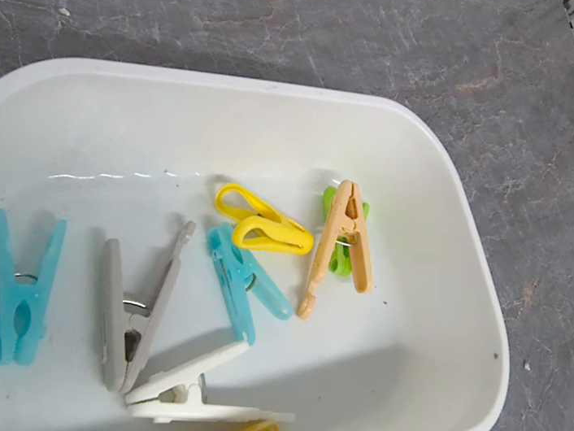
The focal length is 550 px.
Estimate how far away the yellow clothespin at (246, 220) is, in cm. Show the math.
Real size ≈ 5.0 cm
Opposite edges: (215, 200), (297, 254)
Size in the image = √((297 - 215)² + (254 - 200)²) = 98 px
Distance = focal length × real size / size in the image = 550 × 5.0 / 98 = 28.1 cm
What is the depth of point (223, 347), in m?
0.25
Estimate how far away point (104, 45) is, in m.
0.27
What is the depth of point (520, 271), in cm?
43.0
